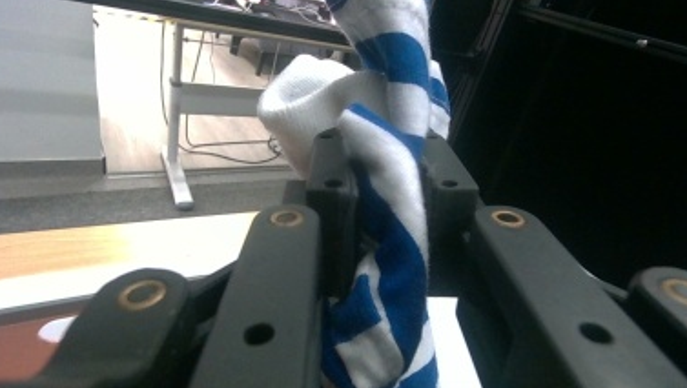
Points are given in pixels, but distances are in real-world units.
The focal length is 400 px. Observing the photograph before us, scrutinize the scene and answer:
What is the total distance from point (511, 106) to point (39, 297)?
4.874ft

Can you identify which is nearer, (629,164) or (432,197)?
(432,197)

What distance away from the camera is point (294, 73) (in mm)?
128

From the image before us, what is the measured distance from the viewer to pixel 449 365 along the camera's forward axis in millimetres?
410

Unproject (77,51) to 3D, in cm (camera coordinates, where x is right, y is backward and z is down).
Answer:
(-94.0, -140.6, -50.3)

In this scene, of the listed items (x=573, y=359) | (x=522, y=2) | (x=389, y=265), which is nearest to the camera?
(x=573, y=359)

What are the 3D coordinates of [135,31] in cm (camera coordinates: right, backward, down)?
(-178.8, -342.6, -139.8)

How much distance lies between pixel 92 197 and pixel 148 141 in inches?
22.34

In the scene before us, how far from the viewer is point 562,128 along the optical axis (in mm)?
1282

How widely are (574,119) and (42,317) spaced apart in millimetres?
1393

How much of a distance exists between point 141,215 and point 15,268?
118.2 cm

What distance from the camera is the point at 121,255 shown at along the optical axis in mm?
455

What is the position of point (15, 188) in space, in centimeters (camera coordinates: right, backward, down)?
(-118.8, -143.7, -1.9)

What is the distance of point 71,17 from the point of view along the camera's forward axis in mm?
1352

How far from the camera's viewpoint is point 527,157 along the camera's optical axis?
1408 mm

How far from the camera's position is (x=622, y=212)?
1.104m

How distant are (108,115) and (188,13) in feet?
4.587

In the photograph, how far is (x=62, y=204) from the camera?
1438 mm

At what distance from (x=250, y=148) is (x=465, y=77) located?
1259 millimetres

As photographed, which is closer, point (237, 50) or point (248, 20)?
point (248, 20)

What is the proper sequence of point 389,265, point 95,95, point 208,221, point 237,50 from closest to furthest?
point 389,265, point 208,221, point 95,95, point 237,50

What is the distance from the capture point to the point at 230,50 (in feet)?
13.037

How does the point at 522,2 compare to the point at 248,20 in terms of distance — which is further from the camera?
the point at 522,2
